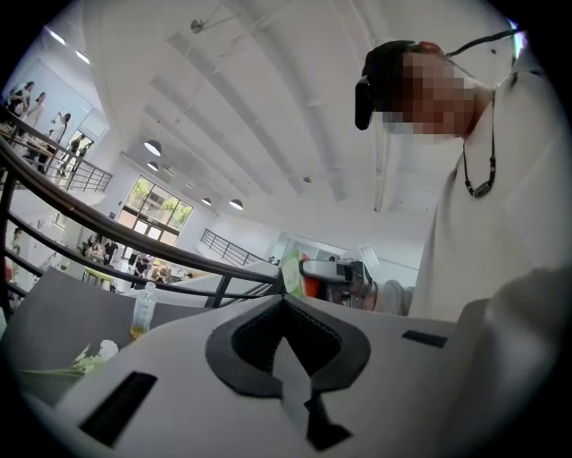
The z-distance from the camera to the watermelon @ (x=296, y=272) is 0.2m.
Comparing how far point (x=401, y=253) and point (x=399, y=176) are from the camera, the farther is point (x=401, y=253).
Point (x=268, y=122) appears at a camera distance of 2.6m.
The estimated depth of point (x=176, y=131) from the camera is 3.0m.
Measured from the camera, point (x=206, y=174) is 4.9m away.
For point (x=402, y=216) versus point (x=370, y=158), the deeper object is point (x=402, y=216).
